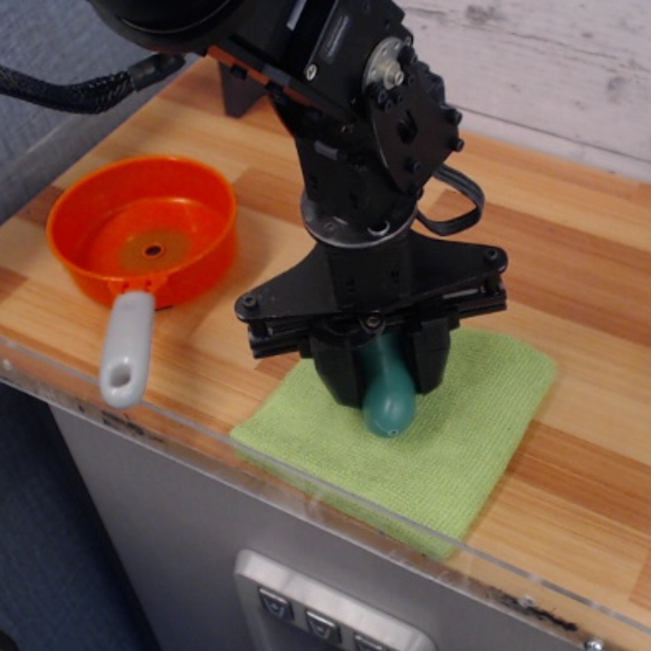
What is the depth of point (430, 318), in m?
0.382
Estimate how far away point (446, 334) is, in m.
0.388
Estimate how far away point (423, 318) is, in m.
0.386
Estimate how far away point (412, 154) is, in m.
0.310
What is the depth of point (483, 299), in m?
0.391
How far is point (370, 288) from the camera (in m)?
0.361
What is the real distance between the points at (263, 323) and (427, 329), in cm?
6.2
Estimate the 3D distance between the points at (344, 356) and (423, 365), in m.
0.035
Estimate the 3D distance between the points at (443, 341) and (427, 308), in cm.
1.6
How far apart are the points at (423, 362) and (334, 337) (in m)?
0.040
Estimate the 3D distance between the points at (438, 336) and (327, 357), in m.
0.043
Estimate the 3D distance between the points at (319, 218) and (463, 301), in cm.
7.9
